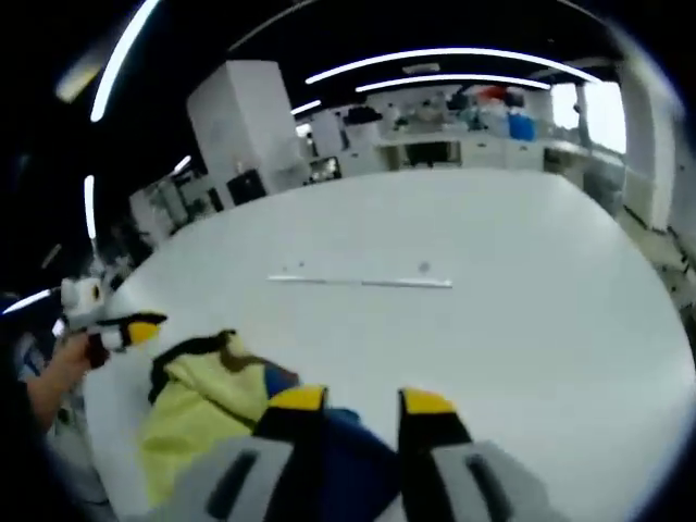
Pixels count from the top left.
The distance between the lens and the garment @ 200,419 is 7.1 inches.
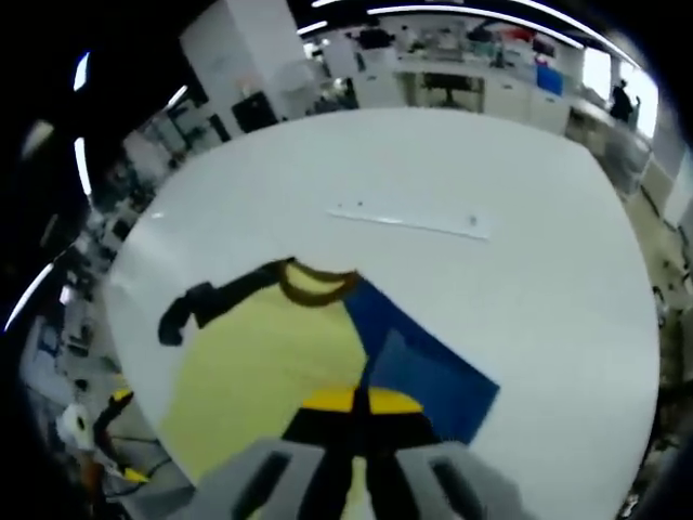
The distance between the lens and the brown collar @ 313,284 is 12.9 inches.
